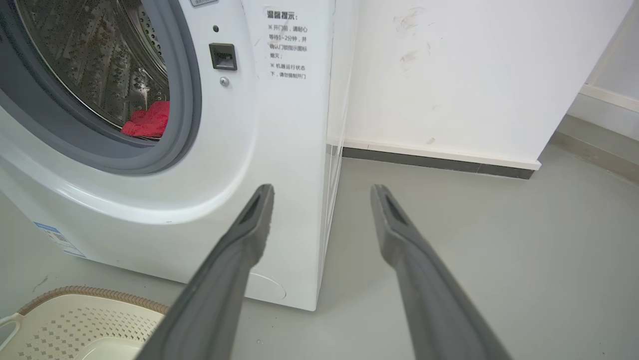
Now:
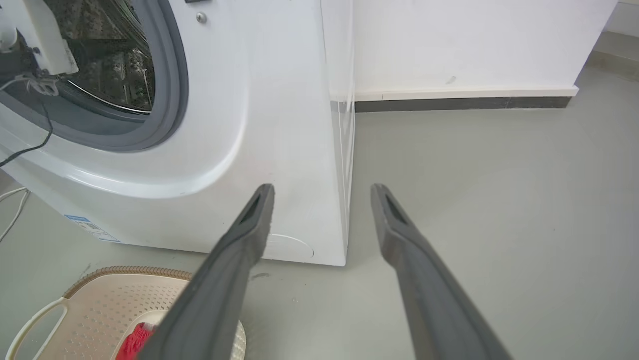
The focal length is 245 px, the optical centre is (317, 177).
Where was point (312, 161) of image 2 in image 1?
[302, 210]
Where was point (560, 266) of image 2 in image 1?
[517, 329]
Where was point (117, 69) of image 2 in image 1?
[119, 85]
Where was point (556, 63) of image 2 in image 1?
[522, 139]
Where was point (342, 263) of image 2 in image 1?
[312, 307]
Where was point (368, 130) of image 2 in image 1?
[351, 175]
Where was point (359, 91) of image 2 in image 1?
[347, 138]
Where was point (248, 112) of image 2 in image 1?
[253, 161]
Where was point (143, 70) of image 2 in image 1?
[145, 89]
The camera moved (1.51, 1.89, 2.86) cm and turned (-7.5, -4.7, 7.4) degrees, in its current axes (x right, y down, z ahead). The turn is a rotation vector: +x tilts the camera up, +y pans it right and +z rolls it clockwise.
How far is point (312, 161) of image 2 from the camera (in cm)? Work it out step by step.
Same point in image 1: (302, 210)
Lens distortion: small
Without the rotation = (302, 210) rotated by (7.5, 4.7, -7.4) degrees = (324, 178)
Shift in y = 178 - 161 = 17 px
Pixels from centre = 178 - 177 = 1 px
Depth = (focal length * move down - pixels from centre * move ahead) / shift = (245 * 1.89 - 1 * 2.86) / 17 = (463.05 - 2.86) / 17 = 460.19 / 17 = 27.1 cm
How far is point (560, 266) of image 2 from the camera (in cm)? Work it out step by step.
Same point in image 1: (517, 329)
Lens distortion: too large to triangulate
Depth by eye ~ 44.4 cm
